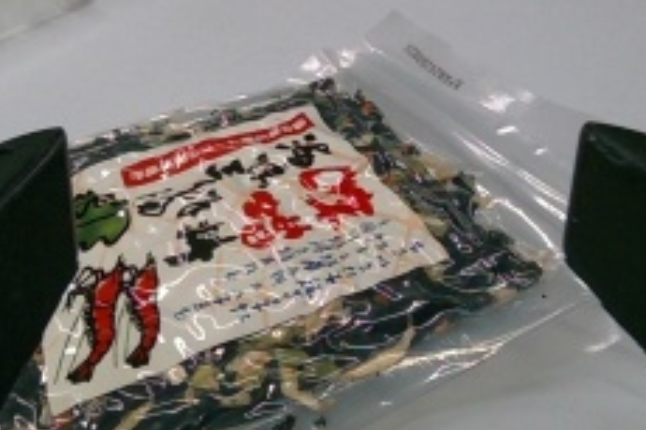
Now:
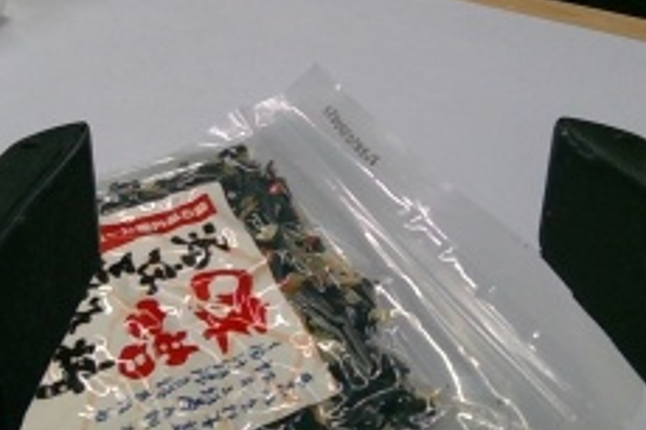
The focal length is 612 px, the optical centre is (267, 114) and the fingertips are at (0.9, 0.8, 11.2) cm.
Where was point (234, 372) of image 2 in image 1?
[348, 243]
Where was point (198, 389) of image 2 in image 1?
[316, 255]
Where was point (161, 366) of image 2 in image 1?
[280, 239]
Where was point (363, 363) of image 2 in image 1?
[470, 234]
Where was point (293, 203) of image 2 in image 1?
[384, 120]
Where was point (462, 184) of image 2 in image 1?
[547, 100]
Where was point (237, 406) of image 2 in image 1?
[355, 267]
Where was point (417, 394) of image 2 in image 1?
[524, 257]
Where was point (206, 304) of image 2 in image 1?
[315, 194]
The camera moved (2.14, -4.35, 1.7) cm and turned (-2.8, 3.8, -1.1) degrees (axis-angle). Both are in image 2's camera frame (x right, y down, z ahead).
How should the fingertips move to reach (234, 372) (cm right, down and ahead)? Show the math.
Same point in image 1: (348, 243)
Lens distortion: small
Corrected for the turn = (348, 243) rotated by (2.8, -3.8, 1.1) degrees = (304, 212)
Disparity in y = 212 - 372 = -160 px
Pixels from centre = 212 - 114 = 98 px
Depth = (focal length * move down - pixels from centre * move ahead) / disparity = (612 * (-4.35) - 98 * 1.7) / (-160) = (-2662.2 - 166.6) / (-160) = -2828.8 / (-160) = 17.7 cm
Right of the camera = (x - centre x) * depth / focal length = (234 - 267) * 17.7 / 612 = -1.0 cm
Down from the camera = (y - centre y) * depth / focal length = (372 - 114) * 17.7 / 612 = 7.5 cm
Offset = (right, down, depth) - fingertips = (-1.0, 7.5, 17.7) - (0.9, 0.8, 11.2) = (-1.9, 6.7, 6.5) cm
Would the fingertips close on that exact spot? no
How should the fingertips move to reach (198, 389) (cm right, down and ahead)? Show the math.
Same point in image 1: (316, 255)
Lens distortion: small
Corrected for the turn = (316, 255) rotated by (2.8, -3.8, 1.1) degrees = (273, 224)
Disparity in y = 224 - 389 = -165 px
Pixels from centre = 224 - 114 = 110 px
Depth = (focal length * move down - pixels from centre * move ahead) / disparity = (612 * (-4.35) - 110 * 1.7) / (-165) = (-2662.2 - 187) / (-165) = -2849.2 / (-165) = 17.3 cm
Right of the camera = (x - centre x) * depth / focal length = (198 - 267) * 17.3 / 612 = -2.0 cm
Down from the camera = (y - centre y) * depth / focal length = (389 - 114) * 17.3 / 612 = 7.8 cm
Offset = (right, down, depth) - fingertips = (-2.0, 7.8, 17.3) - (0.9, 0.8, 11.2) = (-2.9, 7.0, 6.1) cm
Would the fingertips close on that exact spot? no
